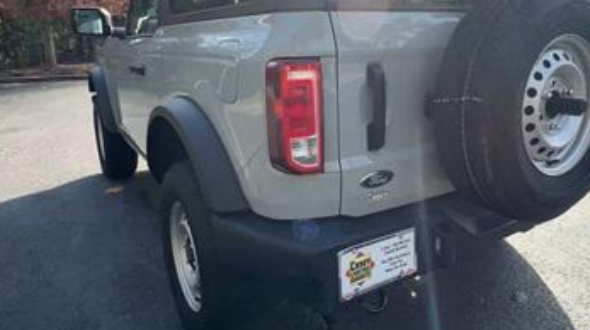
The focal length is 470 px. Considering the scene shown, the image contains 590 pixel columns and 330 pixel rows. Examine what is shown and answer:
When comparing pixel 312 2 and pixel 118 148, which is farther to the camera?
pixel 118 148

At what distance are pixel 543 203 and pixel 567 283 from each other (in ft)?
3.76

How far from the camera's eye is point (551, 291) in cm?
258

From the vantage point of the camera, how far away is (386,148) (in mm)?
1807

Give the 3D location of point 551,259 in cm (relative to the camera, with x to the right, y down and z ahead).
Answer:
(162, 59, 290)

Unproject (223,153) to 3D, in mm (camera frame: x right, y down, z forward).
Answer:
(-278, -52, 1951)

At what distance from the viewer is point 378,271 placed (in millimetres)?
1797

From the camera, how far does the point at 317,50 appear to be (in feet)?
5.20

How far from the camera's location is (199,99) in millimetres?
2149

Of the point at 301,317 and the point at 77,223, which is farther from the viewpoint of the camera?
the point at 77,223

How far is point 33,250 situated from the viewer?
141 inches

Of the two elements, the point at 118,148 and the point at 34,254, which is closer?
the point at 34,254

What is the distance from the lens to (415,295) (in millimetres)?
2639

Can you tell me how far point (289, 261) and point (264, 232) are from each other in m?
0.15

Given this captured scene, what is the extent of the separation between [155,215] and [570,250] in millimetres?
3102

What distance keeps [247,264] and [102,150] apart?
3621mm

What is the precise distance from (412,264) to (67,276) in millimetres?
2307

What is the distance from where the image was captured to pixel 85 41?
19.8 metres

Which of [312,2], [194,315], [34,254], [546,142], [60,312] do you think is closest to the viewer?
[312,2]

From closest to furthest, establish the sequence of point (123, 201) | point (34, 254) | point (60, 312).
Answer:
point (60, 312) < point (34, 254) < point (123, 201)

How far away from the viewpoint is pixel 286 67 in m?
1.58

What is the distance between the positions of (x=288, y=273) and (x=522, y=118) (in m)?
1.04

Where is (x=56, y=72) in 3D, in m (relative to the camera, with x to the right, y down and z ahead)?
(-7.74, -3.12, 16.17)
